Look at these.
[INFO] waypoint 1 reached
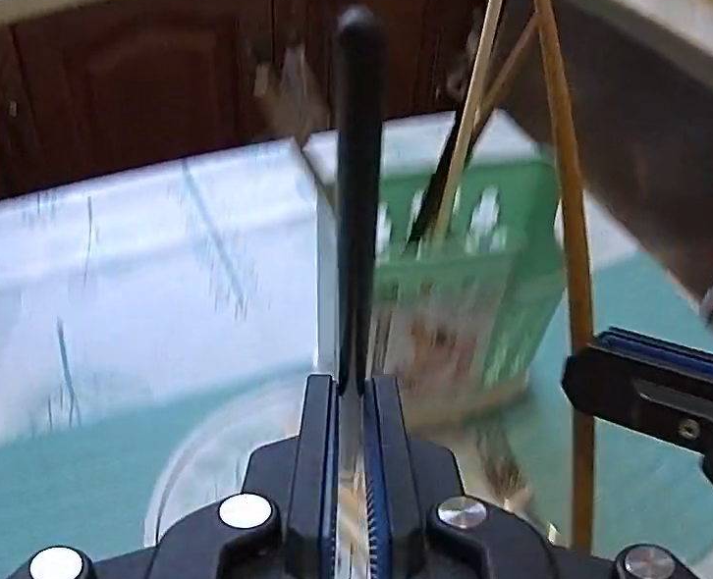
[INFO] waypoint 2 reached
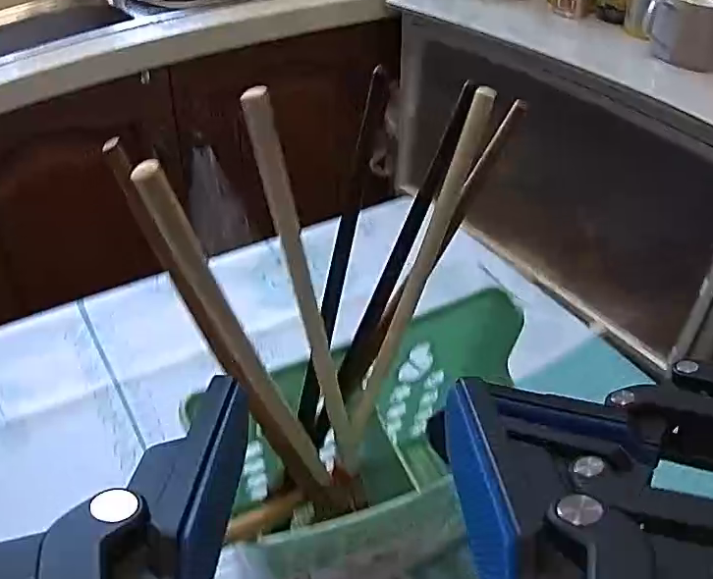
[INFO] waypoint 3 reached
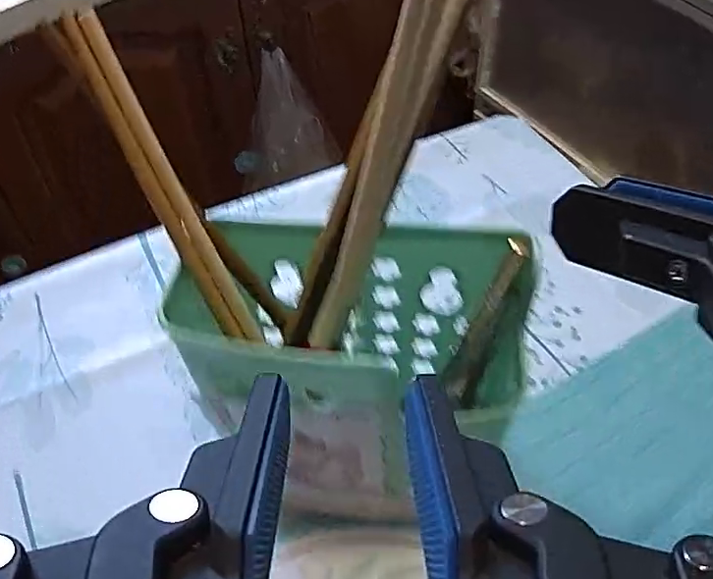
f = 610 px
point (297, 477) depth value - 25 centimeters.
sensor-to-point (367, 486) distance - 24 centimeters.
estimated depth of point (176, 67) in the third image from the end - 74 centimeters.
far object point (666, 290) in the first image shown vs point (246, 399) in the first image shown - Point (666, 290) in the first image shown.
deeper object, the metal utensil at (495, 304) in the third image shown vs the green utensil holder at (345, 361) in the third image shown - The metal utensil.
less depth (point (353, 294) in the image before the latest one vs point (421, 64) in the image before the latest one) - Point (353, 294) in the image before the latest one.
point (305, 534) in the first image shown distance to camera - 8 centimeters.
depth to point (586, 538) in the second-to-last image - 7 centimeters.
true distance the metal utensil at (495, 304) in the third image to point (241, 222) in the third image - 10 centimeters.
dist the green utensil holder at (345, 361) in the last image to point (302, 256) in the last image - 6 centimeters.
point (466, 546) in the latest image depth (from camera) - 8 centimeters.
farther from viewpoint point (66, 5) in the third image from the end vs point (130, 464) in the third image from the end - Point (66, 5) in the third image from the end.
